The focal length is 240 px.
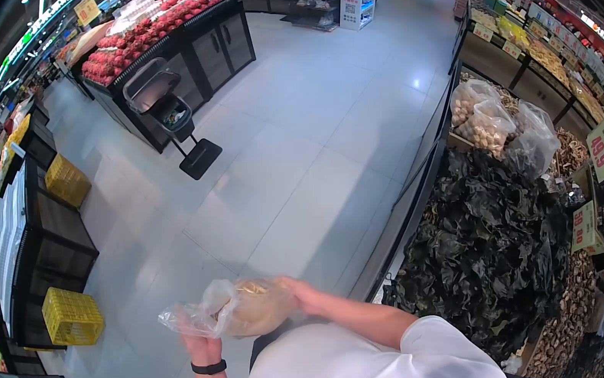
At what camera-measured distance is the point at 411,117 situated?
7.294 feet

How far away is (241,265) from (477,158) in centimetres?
158.0

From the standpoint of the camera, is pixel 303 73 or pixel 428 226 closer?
pixel 428 226

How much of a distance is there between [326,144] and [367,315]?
1.756m

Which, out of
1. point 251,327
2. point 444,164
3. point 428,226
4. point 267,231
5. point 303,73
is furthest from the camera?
point 303,73

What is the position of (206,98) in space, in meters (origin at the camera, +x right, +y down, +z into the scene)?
(-1.031, -0.982, 2.246)

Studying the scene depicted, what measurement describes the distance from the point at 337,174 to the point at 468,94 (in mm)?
1316

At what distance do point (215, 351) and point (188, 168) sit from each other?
188.3 cm

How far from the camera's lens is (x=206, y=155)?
1.997 m

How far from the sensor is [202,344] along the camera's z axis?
1.111ft

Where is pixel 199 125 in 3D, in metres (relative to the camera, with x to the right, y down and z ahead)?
(-1.030, -0.647, 2.140)

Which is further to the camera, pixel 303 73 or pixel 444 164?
pixel 303 73

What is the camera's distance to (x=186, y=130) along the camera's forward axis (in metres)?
1.501

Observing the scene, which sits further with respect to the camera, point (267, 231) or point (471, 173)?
point (267, 231)

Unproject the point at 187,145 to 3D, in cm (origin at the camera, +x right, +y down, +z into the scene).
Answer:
(-102.0, -39.6, 189.0)

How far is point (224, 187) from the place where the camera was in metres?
1.897

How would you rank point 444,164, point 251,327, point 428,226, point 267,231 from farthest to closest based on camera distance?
point 267,231, point 444,164, point 428,226, point 251,327

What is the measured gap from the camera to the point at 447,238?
23.14 inches

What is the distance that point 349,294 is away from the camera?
4.351ft

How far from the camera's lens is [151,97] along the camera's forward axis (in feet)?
3.785

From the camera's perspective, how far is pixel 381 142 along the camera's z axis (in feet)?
6.703

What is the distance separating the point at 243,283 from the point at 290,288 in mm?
150

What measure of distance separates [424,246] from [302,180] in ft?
4.506
